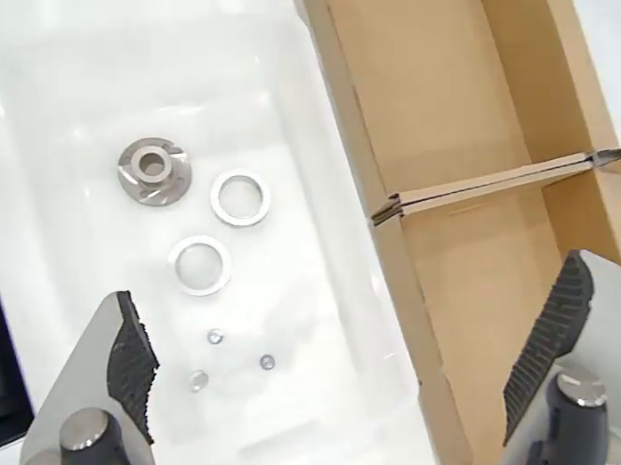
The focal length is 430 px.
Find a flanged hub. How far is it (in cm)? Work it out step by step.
Pixel: (155, 172)
Edge pixels: (154, 138), (154, 206)
Span in pixels = 206 - 138 = 68 px
Real span ≈ 5.4 cm
Distance from the camera = focal length × real span / span in pixels = 430 × 5.4 / 68 = 34.1 cm
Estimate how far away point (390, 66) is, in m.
0.42
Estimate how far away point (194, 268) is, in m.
0.35
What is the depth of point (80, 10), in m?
0.35
